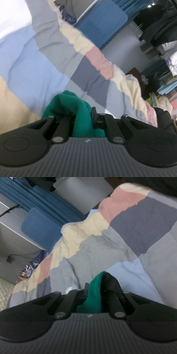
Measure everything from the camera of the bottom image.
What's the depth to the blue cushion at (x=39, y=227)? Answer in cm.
111
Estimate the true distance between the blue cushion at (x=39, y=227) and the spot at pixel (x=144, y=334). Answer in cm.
135
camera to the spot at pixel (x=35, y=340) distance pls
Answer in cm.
3
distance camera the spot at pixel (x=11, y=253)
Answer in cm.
117
